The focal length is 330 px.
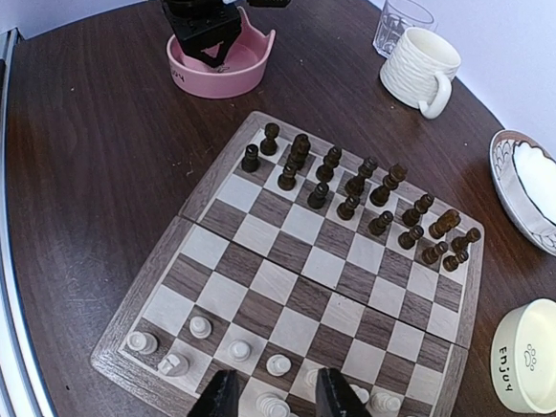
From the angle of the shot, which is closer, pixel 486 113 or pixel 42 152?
pixel 42 152

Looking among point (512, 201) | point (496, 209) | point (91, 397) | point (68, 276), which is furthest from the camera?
point (496, 209)

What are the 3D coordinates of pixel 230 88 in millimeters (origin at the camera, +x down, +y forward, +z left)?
(-140, 359, 55)

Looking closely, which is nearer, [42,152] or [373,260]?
[373,260]

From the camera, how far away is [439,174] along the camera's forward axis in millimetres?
371

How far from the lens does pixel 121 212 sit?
0.281 m

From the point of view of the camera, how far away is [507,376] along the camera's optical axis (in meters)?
0.235

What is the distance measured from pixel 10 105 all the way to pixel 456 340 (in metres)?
0.589

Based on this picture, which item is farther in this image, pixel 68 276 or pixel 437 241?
pixel 437 241

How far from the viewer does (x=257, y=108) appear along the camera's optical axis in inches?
14.58

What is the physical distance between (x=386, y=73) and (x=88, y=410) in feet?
1.706

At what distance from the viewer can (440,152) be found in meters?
0.391

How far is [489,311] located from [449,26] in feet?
1.657

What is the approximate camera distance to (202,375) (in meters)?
0.208

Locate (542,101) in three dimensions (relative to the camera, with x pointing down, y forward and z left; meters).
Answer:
(-0.176, 0.394, -0.437)

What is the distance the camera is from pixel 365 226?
28.8 centimetres

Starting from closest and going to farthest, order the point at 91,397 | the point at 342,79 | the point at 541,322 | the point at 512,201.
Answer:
1. the point at 91,397
2. the point at 541,322
3. the point at 512,201
4. the point at 342,79

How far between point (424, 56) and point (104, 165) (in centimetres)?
39.9

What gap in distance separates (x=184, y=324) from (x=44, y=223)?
7.01 inches

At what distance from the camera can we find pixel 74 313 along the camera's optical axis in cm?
23.0

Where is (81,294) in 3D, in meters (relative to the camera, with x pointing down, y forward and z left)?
(0.074, 0.239, 0.169)

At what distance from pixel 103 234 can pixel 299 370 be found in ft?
0.674

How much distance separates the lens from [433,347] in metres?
0.241
